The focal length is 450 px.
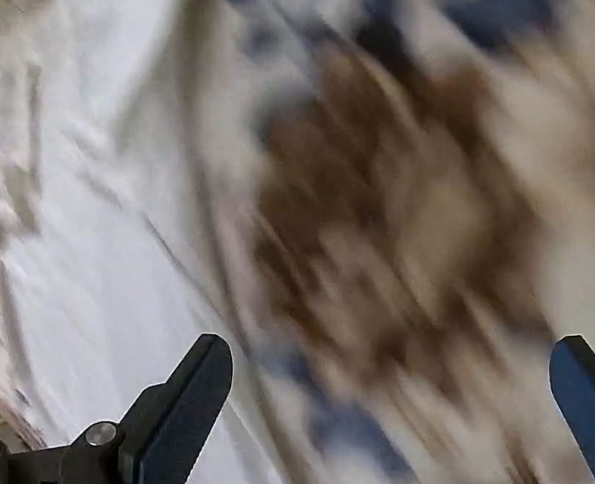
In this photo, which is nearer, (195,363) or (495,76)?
(195,363)

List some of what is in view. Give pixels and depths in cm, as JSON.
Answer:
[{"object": "blanket", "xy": [539, 124], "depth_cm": 14.7}]

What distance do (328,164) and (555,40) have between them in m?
0.109

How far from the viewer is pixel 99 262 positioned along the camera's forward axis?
312 millimetres

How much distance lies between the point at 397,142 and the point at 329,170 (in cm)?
3.4

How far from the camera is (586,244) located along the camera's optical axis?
0.484 feet

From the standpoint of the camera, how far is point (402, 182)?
181 mm

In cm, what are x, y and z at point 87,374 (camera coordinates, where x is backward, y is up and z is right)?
(-37.2, -12.2, -19.9)

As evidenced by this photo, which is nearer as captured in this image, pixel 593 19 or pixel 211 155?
pixel 593 19

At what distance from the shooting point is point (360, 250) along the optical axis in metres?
0.199

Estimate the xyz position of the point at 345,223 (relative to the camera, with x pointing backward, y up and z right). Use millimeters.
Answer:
(-200, 8, 22)

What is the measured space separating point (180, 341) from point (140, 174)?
0.107 meters

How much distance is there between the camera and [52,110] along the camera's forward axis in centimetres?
32.6

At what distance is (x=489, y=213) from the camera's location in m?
0.164

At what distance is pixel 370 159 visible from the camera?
0.610 ft

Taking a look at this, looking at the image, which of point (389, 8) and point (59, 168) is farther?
point (59, 168)

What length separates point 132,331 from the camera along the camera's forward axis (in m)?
0.311

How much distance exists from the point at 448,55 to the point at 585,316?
0.121m
